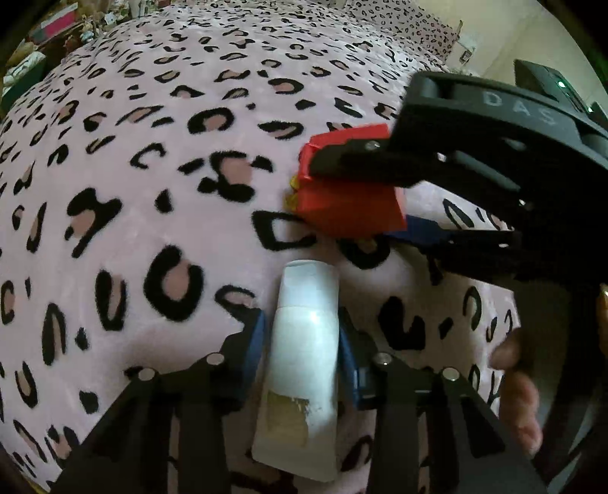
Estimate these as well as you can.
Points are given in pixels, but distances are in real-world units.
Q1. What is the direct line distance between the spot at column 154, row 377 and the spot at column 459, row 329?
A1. 18.2 centimetres

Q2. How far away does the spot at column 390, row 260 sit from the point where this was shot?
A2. 13.6 centimetres

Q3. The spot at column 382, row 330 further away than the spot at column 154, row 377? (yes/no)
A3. yes

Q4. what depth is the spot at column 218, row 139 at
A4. 14.1 centimetres

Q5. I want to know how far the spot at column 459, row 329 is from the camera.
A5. 13.3 centimetres

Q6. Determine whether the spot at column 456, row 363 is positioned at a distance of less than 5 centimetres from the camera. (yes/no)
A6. no

